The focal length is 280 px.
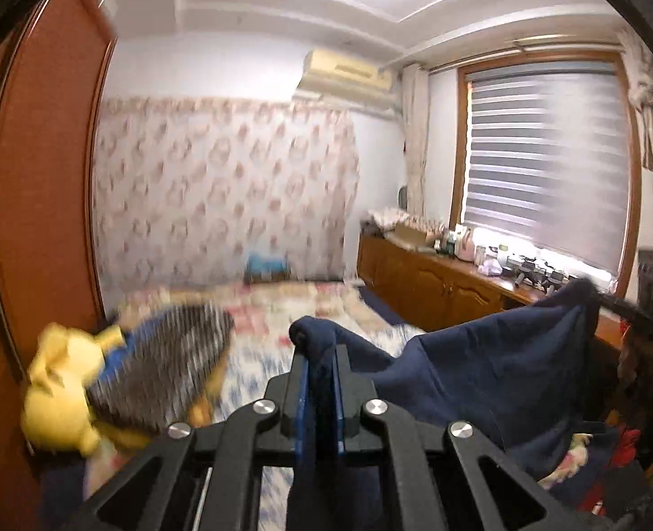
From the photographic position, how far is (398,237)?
2218mm

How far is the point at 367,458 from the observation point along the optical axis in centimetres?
6.0

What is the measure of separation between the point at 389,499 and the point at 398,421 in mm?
26

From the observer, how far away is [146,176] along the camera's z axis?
1.713 m

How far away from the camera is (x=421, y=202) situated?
2.360 m

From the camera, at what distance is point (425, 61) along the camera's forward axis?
1932 mm

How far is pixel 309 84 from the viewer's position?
6.352 ft

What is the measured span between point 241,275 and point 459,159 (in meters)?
2.099

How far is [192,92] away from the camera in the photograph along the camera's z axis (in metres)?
1.688

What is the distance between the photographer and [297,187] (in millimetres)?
2289

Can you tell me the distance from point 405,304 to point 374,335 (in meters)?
1.485

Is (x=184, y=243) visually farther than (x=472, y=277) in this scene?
Yes

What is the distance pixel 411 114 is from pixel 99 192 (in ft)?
8.933

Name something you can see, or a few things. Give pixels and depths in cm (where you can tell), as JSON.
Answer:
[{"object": "bed", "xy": [324, 305], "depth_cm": 153.7}, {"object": "yellow plush toy", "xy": [60, 386]}]

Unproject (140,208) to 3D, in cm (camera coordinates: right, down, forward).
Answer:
(-143.0, -46.0, 176.0)

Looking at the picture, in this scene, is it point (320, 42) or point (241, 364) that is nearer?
point (241, 364)

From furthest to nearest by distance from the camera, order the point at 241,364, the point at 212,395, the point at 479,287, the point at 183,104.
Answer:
the point at 183,104 > the point at 479,287 > the point at 241,364 > the point at 212,395

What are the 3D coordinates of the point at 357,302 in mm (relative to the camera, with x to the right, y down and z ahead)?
(186, 221, 1623)
